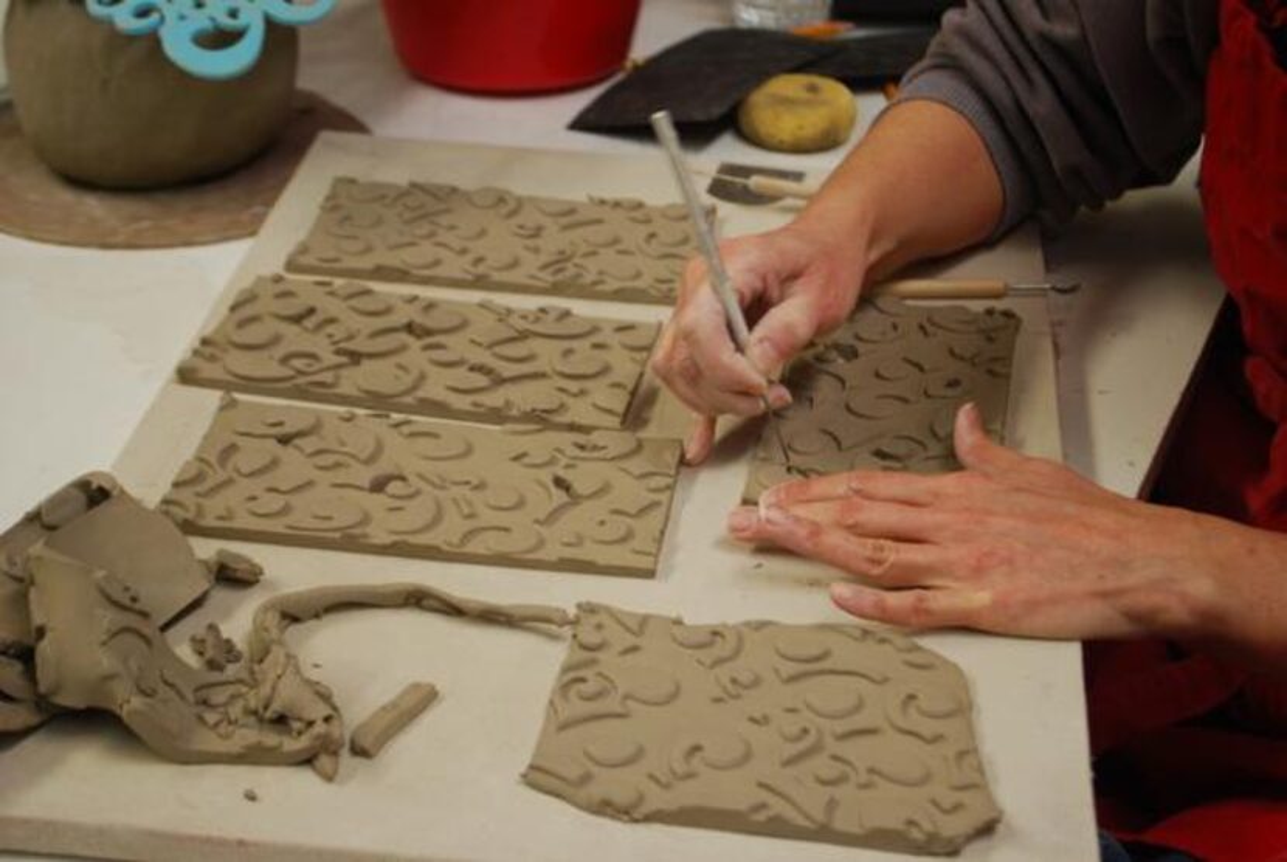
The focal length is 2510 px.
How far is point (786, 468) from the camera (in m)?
1.026
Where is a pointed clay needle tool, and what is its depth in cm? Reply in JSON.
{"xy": [710, 253], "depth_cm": 101.9}
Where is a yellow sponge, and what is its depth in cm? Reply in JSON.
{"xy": [797, 113], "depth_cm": 129.6}
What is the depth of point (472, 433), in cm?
103.6
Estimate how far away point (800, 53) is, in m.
1.359
